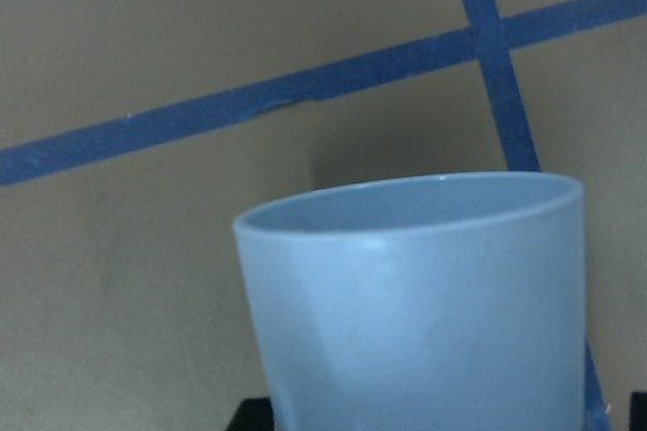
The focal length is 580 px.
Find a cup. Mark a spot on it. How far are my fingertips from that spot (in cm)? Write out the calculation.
Where the fingertips would meet: at (448, 408), depth ≈ 16.0 cm
Cup: at (417, 302), depth ≈ 11.1 cm
Forward = object depth − fingertip depth = 11.1 − 16.0 = -4.9 cm
Right of the fingertips ≈ -1.0 cm
Down from the fingertips ≈ -3.8 cm
Distance = √(forward² + right² + down²) = √((-4.9)² + (-1.0)² + (-3.8)²) = 6.3 cm
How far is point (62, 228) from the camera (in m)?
0.169
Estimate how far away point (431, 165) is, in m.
0.181
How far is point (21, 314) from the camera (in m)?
0.168
